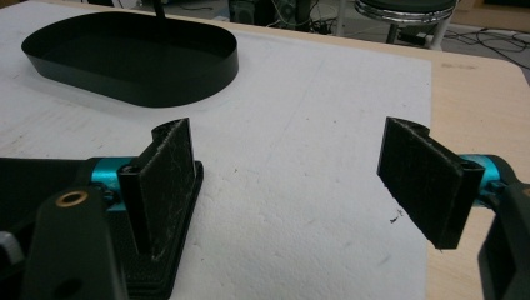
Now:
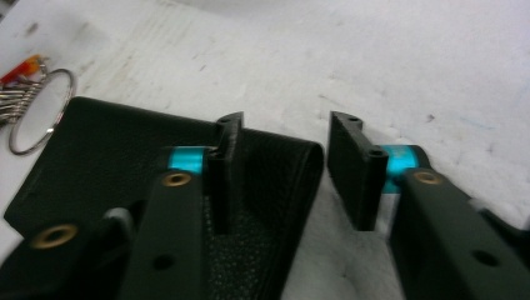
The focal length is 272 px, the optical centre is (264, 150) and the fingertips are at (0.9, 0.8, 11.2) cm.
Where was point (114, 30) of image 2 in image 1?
[0, 115]
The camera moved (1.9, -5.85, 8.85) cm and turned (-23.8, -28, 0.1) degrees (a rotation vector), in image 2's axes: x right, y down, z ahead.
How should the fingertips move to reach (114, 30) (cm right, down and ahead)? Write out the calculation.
Same point in image 1: (0, 115)
Lens distortion: small
With the camera's turn undone = (0, 115) rotated by (23.8, 28, -0.1) degrees = (169, 13)
Disparity in x = 169 - 114 = 55 px
Pixels from centre = 169 - 264 = -95 px
Depth = (focal length × move right - pixels from centre × move ahead) / disparity = (272 × 1.9 - (-95) × 8.85) / 55 = (516.8 - (-840.75)) / 55 = 1357.55 / 55 = 24.7 cm
Right of the camera ≈ -13.8 cm
Down from the camera ≈ -11.0 cm
From the fingertips = (right, down, depth) - fingertips = (-13.8, -11.0, 24.7) - (0.9, 0.8, 11.2) = (-14.7, -11.8, 13.5) cm
Would closing now pinch that exact spot? no
